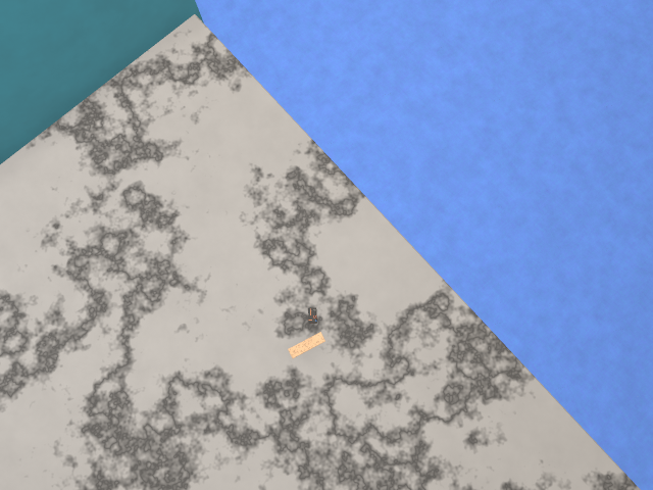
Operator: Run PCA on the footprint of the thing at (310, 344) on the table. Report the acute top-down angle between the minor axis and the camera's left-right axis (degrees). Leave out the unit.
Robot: 62
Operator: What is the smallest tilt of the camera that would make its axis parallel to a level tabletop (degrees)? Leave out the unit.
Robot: 80
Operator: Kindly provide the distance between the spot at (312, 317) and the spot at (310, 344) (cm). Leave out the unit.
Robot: 6
